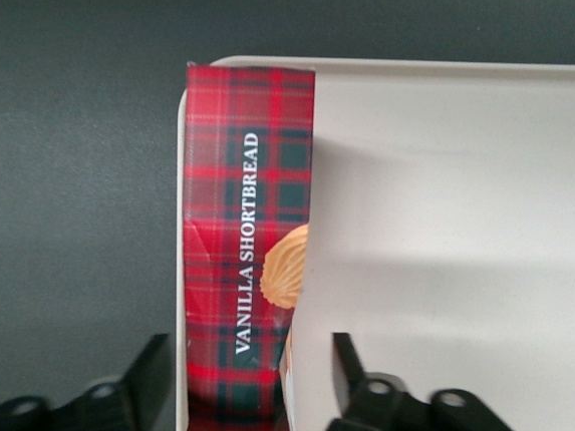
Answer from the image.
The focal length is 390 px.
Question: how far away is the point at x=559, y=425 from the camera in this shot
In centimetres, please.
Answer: 23.2 centimetres

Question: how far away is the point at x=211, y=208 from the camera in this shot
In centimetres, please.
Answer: 11.8 centimetres

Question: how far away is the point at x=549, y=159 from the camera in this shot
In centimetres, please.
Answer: 23.3 centimetres

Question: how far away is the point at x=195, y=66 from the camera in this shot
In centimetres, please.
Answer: 11.9 centimetres

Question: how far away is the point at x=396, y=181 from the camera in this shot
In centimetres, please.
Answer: 22.6 centimetres

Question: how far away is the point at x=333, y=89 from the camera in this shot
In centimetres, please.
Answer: 22.5 centimetres

